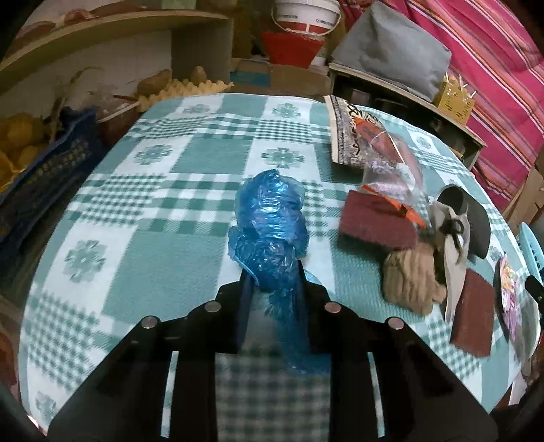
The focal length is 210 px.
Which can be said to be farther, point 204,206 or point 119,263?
point 204,206

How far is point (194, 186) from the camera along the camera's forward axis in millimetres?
187

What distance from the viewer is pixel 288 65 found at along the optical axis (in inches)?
22.33

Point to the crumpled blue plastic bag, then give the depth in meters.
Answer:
[269,218], 0.113 meters

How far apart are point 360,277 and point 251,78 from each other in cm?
72.2

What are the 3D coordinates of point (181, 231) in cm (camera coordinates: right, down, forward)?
(-7.0, 1.1, 15.3)

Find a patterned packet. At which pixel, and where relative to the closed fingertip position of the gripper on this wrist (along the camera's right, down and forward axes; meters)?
(346, 129), offset (0.078, -0.125, 0.064)

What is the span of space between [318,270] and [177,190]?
0.141 m

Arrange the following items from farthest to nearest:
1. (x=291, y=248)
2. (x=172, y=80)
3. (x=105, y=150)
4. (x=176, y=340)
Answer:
(x=172, y=80), (x=105, y=150), (x=291, y=248), (x=176, y=340)

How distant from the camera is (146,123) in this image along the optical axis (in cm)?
27.5

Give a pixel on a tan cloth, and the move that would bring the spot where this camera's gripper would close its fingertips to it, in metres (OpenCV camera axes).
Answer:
[411, 282], offset (0.089, 0.007, -0.023)

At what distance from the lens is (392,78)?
62.0 cm

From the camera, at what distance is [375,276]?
14.3cm

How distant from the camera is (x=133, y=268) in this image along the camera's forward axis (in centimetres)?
12.5

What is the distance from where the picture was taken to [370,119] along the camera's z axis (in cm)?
21.2

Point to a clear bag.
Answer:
[390, 163]

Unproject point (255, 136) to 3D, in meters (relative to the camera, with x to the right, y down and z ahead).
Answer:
(-0.022, -0.105, 0.262)

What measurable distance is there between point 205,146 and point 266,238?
0.579ft

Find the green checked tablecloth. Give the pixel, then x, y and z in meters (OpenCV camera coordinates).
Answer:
(190, 163), at (-0.088, -0.057, 0.210)

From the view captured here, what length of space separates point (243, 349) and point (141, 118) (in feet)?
1.239

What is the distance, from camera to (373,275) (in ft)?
0.472

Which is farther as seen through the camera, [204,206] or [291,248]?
[204,206]
